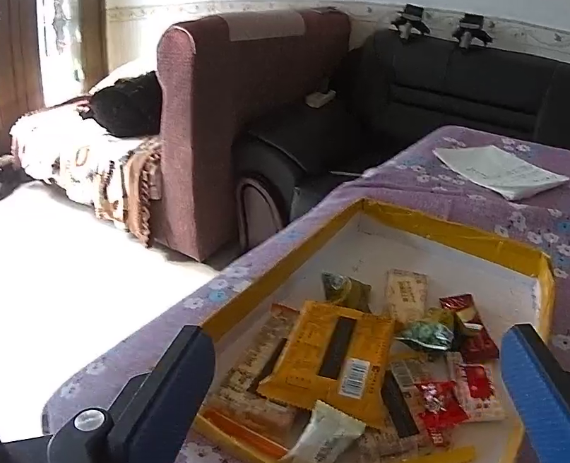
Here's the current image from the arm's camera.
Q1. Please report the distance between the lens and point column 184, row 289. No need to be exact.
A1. about 163 cm

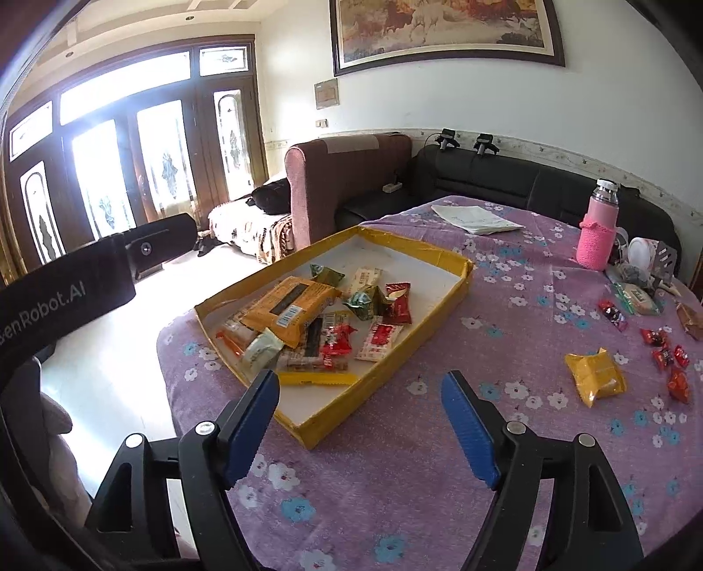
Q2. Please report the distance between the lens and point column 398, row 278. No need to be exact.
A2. about 40 cm

